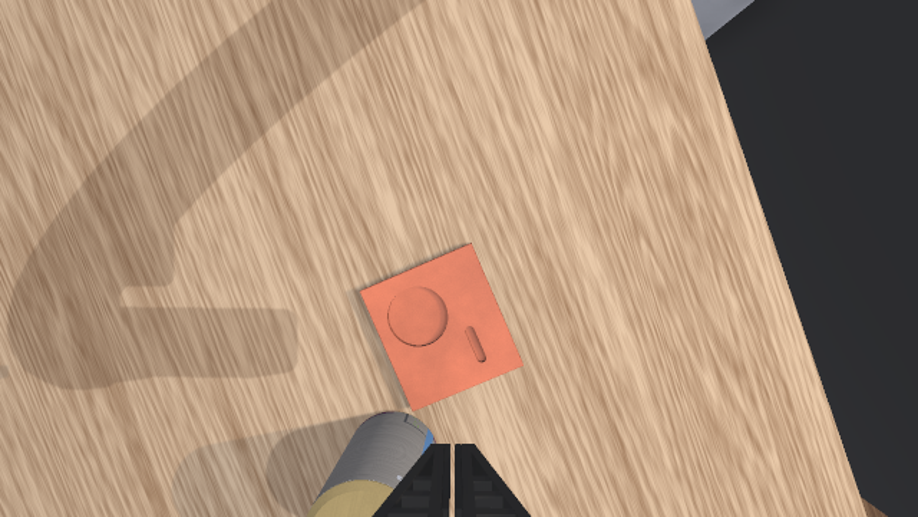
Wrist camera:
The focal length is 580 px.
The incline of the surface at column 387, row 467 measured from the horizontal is 90 degrees.
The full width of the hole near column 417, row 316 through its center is 4.3 cm.
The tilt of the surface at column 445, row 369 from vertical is 90 degrees.
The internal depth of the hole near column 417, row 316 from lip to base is 0.6 cm.
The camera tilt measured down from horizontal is 86 degrees.
